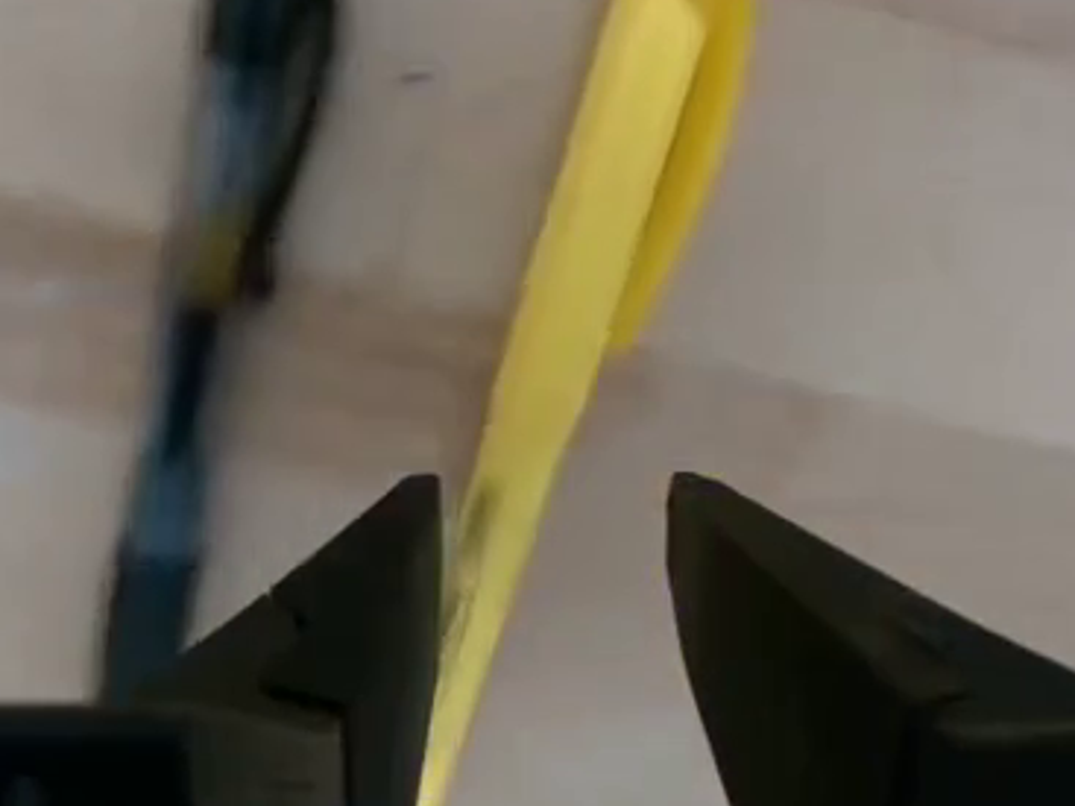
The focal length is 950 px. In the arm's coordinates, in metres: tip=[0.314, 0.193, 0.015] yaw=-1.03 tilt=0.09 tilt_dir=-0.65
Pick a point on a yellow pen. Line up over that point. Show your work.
Yellow pen: at (590, 256)
Where the gripper would land: (538, 465)
Offset right in the picture ≈ 0.006 m
Offset up in the picture ≈ 0.027 m
Picture right, in the arm's axes = (cos(yaw), sin(yaw)) = (cos(-1.03), sin(-1.03)) = (0.515, -0.857)
Picture up, in the arm's axes = (-sin(yaw), cos(yaw)) = (0.857, 0.515)
Move = offset right * picture right + offset up * picture up = 0.006 * (0.515, -0.857) + 0.027 * (0.857, 0.515) = (0.026, 0.009) m
Target = tip + move = (0.314, 0.193) + (0.026, 0.009) = (0.340, 0.202) m
Distance to move = sqrt(0.026^2 + 0.009^2) = 0.028 m
Lined up before the move (within 0.02 m)? 0.028 >= 0.02, so no
